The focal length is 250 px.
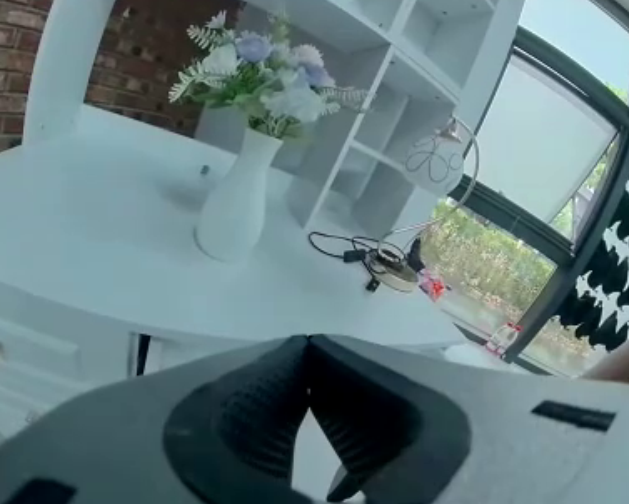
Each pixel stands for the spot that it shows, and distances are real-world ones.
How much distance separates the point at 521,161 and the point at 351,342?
1581mm

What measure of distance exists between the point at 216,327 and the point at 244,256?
0.486 feet

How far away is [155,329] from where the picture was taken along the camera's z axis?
23.8 centimetres

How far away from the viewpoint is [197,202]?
1.659 feet

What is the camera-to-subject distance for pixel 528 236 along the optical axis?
1.103 m

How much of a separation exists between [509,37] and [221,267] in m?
1.261

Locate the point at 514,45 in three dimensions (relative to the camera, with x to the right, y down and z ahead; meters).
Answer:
(1.037, -0.988, 0.819)

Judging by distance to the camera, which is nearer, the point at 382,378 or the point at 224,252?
the point at 382,378

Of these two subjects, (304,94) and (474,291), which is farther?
(474,291)

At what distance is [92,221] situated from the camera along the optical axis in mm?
296

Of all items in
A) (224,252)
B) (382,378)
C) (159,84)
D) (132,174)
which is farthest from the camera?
(159,84)

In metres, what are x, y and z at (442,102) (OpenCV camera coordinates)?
(0.392, -0.434, 0.626)

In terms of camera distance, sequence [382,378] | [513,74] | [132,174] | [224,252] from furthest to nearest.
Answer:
[513,74]
[132,174]
[224,252]
[382,378]

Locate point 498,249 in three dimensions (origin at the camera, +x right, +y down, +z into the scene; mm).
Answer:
(1092, 14, 1334)

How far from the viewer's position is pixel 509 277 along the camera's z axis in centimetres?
141.7

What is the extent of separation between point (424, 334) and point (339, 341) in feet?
1.427

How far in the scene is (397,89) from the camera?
2.306 feet

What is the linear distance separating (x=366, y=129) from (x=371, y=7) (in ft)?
1.314

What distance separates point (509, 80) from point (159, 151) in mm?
1614

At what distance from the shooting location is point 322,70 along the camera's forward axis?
10.68 inches

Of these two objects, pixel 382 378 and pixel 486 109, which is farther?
pixel 486 109

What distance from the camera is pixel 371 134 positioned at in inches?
32.60

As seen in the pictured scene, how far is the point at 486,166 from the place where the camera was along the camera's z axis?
3.737 feet
